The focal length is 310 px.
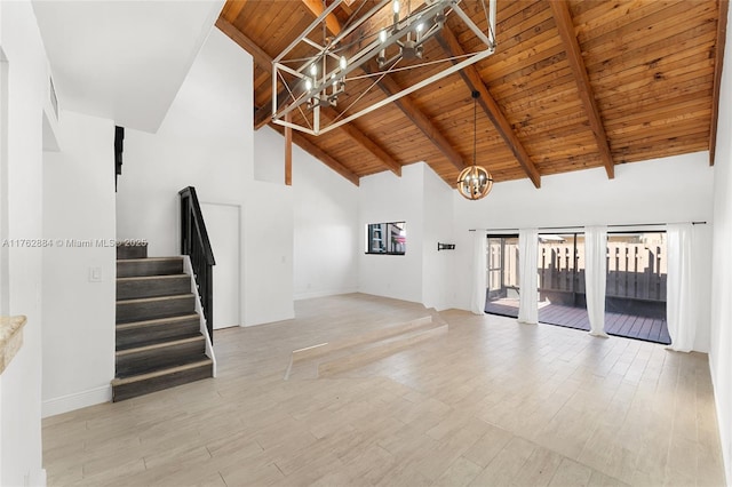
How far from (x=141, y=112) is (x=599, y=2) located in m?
4.83

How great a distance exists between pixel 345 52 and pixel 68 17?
3388 mm

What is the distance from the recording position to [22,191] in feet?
4.67

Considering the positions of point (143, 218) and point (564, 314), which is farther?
point (564, 314)

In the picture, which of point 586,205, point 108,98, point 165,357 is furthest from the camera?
point 586,205

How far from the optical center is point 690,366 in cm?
423

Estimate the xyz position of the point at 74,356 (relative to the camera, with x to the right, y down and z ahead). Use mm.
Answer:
(-2501, 968, 2693)

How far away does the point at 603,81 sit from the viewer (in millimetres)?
4113

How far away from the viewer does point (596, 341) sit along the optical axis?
17.3ft

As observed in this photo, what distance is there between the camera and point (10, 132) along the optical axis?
1.34 m

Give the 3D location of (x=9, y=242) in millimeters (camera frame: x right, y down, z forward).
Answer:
(-1455, -2, 1280)

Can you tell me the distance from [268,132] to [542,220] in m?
6.26

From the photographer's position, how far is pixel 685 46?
11.4 feet

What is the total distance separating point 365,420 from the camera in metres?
2.67

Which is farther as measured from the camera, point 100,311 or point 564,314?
point 564,314

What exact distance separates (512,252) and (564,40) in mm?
4812

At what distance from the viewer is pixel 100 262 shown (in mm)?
2824

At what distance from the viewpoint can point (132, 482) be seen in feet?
6.28

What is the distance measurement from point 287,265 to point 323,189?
309cm

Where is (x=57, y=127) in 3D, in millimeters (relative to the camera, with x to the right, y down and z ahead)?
(-2437, -918, 2479)

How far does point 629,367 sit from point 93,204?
638 cm

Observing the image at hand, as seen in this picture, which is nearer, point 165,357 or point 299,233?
point 165,357

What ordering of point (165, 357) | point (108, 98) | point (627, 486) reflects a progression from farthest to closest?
point (165, 357) → point (108, 98) → point (627, 486)
